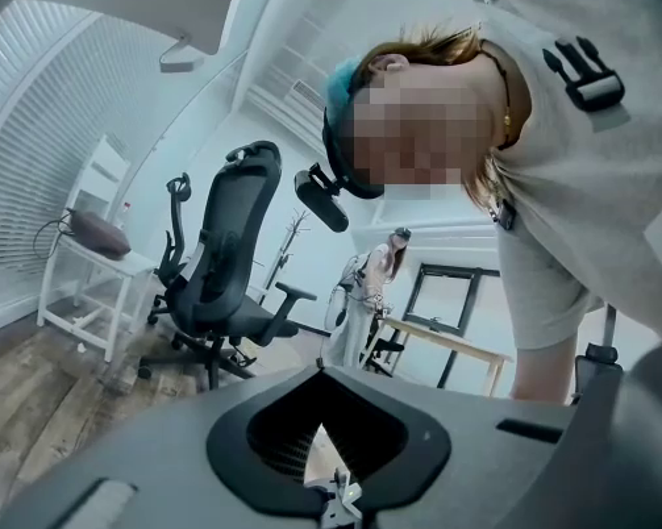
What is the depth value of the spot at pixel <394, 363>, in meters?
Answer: 2.752 m
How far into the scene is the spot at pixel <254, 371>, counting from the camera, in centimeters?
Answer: 119.3 cm
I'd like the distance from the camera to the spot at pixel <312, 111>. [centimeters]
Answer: 240.8 cm
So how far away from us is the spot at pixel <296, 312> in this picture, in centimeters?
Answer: 305.5 cm
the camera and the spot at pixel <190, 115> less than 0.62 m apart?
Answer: No
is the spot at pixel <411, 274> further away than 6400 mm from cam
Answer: No
